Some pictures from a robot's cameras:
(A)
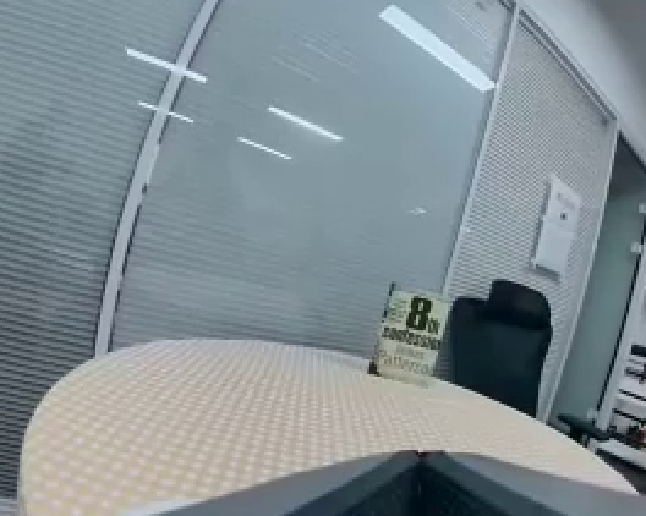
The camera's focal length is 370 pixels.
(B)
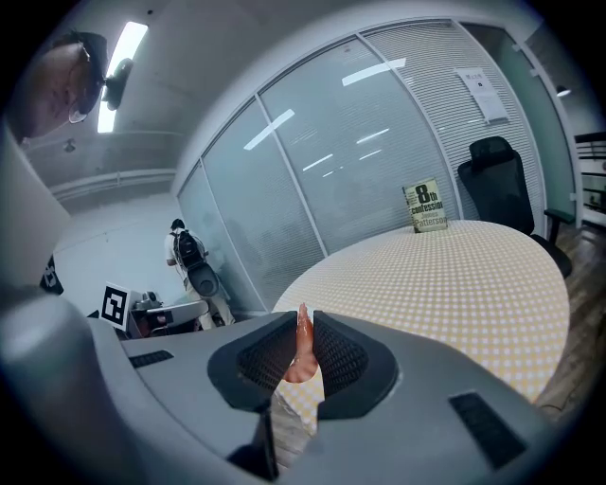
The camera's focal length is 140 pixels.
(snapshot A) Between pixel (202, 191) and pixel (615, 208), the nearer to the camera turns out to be pixel (202, 191).
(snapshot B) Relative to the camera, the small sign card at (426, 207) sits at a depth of 0.548 m.
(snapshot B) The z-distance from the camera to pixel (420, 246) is 0.496 m.
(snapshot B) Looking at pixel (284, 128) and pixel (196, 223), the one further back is pixel (196, 223).
